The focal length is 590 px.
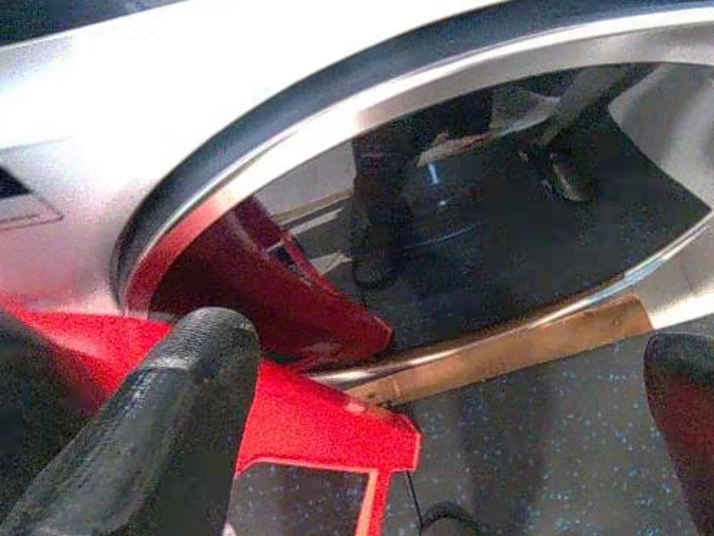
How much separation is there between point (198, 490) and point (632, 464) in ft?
2.113

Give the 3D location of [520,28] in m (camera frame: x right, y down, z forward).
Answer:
(0.057, -0.084, 0.201)

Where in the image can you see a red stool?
[292, 424]

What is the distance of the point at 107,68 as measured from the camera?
187 millimetres

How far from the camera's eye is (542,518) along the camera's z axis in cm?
60.0

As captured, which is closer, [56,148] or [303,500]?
[56,148]

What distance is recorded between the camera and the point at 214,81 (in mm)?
200

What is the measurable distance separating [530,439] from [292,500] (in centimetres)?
27.6

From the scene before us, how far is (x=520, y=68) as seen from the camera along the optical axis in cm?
20.9

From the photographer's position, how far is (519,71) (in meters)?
0.210

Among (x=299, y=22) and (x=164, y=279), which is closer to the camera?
(x=299, y=22)

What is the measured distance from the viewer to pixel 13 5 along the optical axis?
0.542 ft

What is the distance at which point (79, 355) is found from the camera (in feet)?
0.815

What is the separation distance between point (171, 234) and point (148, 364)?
0.609 feet

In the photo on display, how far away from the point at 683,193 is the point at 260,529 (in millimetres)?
560

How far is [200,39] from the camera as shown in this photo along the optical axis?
18.5 centimetres

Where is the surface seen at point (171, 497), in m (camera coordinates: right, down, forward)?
(-0.021, 0.026, 0.065)

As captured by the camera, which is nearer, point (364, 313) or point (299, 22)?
point (299, 22)
